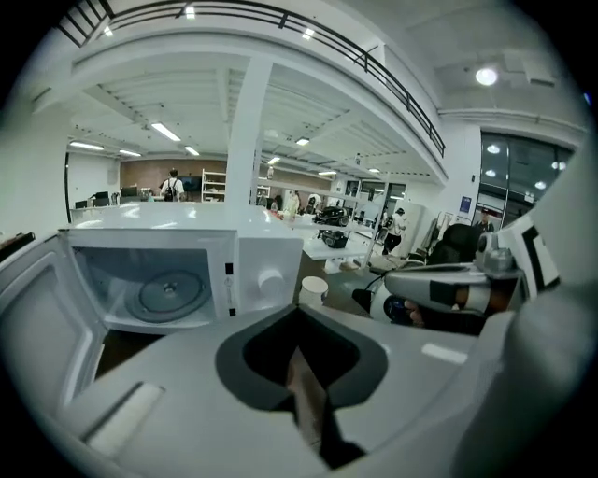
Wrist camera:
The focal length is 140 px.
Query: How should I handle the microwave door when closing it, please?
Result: Please push it shut gently, making sure nothing is caught in the way.
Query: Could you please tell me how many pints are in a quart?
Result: Two pints
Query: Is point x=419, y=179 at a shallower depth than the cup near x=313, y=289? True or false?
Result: false
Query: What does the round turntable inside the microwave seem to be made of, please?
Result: Clear glass, it seems
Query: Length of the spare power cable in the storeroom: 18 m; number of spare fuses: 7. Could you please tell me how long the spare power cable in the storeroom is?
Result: The spare power cable is 18 m long.
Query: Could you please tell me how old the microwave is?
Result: I'm afraid the photo can't show how old the microwave is.
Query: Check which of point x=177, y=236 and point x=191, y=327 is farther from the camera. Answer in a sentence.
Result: Point x=191, y=327 is farther.
